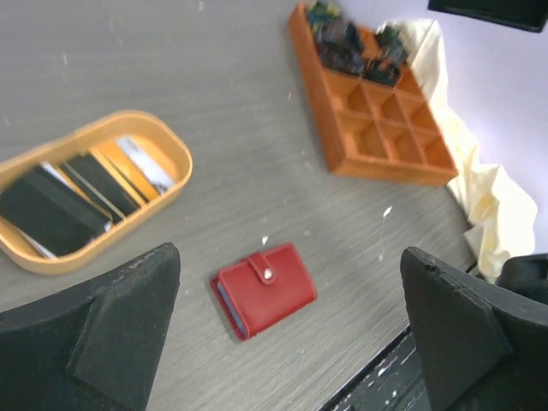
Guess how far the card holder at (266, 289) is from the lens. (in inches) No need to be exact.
16 inches.

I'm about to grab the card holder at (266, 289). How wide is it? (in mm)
106 millimeters.

